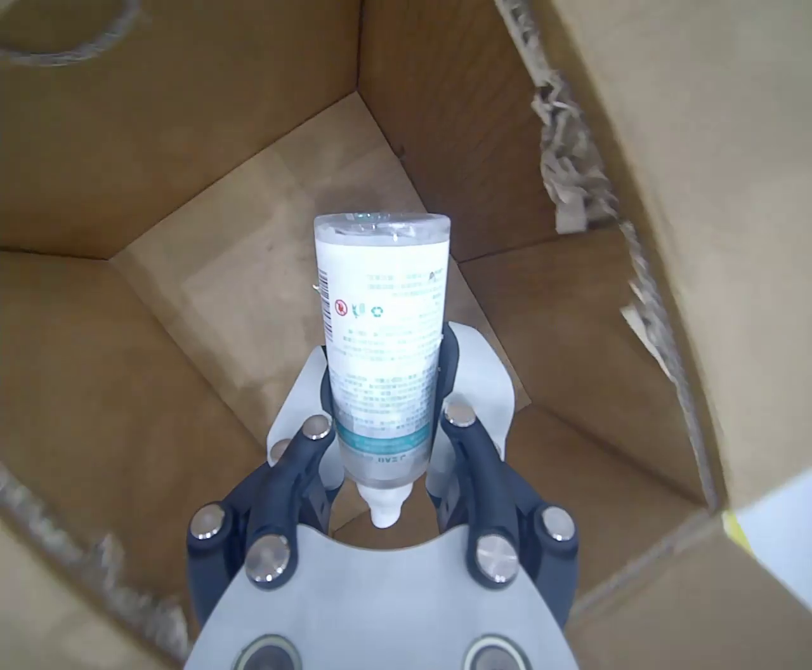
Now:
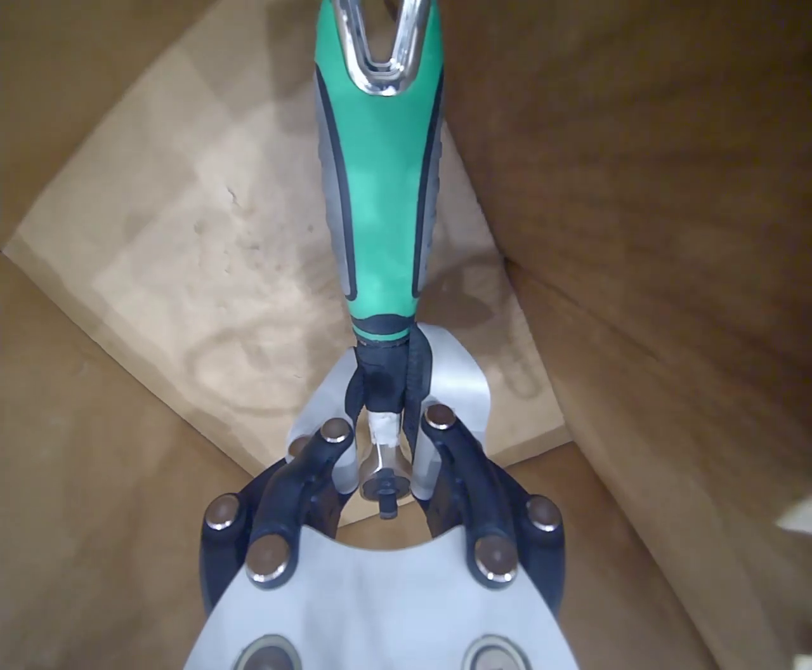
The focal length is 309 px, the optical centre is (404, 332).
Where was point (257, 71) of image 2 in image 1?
[316, 162]
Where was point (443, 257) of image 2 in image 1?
hidden
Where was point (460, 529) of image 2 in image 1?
on the gripper
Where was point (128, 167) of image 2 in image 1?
[229, 209]
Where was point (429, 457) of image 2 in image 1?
on the gripper
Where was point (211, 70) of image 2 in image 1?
[291, 160]
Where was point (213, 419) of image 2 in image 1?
[250, 401]
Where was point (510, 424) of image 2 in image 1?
hidden
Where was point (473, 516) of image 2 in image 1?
on the gripper
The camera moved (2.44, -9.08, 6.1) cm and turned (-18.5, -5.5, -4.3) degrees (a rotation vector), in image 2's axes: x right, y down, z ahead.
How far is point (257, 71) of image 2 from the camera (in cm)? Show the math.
In image 1: (316, 162)
Lens distortion: too large to triangulate
Depth ≈ 11.3 cm
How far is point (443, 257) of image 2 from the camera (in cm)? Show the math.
In image 1: hidden, so can't triangulate
Depth ≈ 15.1 cm
